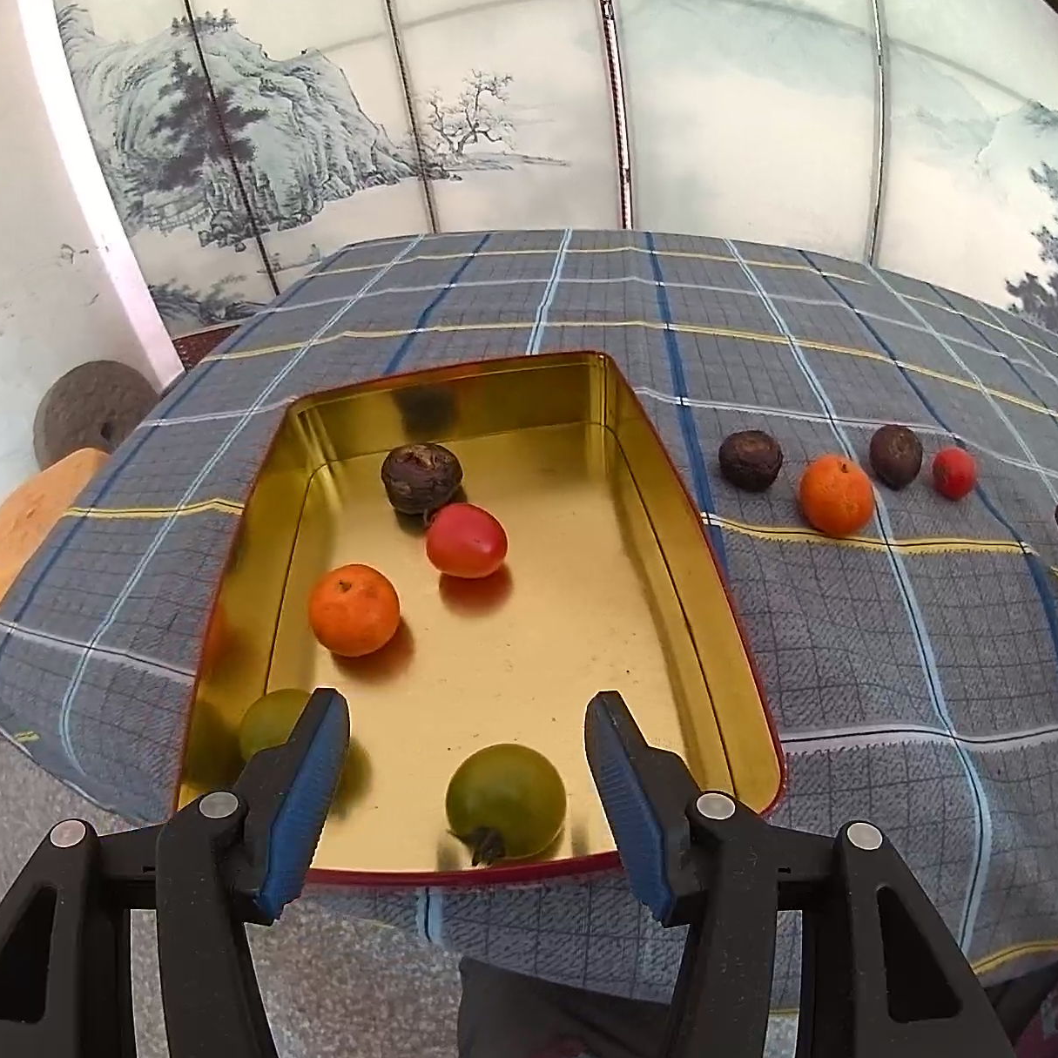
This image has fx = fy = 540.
**how far and which way, in camera directions (left/right, up/down, forward/back), is the dark brown fruit at pixel (421,477) from the red tomato at pixel (467,540)? Answer in cm.**
left 2 cm; up 3 cm; forward 4 cm

**If you use the green tomato at pixel (506,801) as a reference, is the gold tin tray at pixel (671,512) on the left or the right in the photo?**
right

**For grasp planning: is the width of the red tomato at pixel (467,540) more than 2 cm? True or false?**
true

**With the gold tin tray at pixel (671,512) as the destination, does the green tomato at pixel (506,801) travel closer to the camera or farther from the camera?**
farther

**The dark brown fruit at pixel (421,477) remains still. In the picture, must the green tomato at pixel (506,801) travel down or up to get to it?**
up

**In the image, to move the gold tin tray at pixel (671,512) to the green tomato at pixel (506,801), is the direction down or up?**
down

